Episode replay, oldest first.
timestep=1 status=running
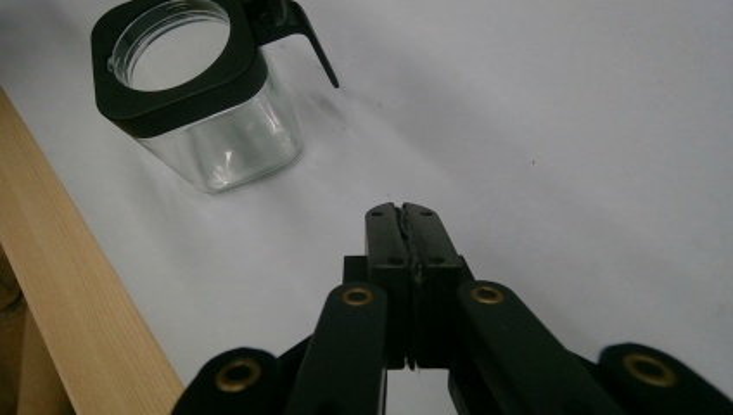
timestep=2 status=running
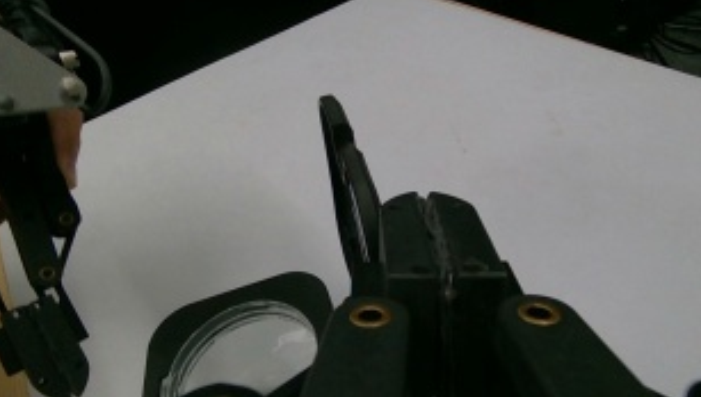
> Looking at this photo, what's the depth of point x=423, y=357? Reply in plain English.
About 79 mm from the camera.
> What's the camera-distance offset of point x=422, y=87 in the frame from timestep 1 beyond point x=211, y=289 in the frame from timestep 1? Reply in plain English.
Roughly 33 mm farther from the camera.
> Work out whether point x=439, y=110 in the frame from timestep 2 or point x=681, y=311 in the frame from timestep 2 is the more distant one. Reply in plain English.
Point x=439, y=110 in the frame from timestep 2 lies farther out.
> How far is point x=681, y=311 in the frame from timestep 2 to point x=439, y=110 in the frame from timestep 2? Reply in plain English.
approx 236 mm
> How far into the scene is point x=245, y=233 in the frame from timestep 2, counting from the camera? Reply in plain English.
Its depth is about 353 mm.
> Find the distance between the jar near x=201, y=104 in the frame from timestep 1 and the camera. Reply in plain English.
The camera is 160 mm from the jar near x=201, y=104 in the frame from timestep 1.
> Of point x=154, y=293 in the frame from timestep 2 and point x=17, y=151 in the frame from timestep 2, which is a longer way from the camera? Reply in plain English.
Looks like point x=154, y=293 in the frame from timestep 2.
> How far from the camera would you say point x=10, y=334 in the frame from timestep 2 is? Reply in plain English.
Estimated at 185 mm.
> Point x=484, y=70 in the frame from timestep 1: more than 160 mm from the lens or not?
Yes
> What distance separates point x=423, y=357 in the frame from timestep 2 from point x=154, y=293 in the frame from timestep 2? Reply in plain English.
It comes to 289 mm.
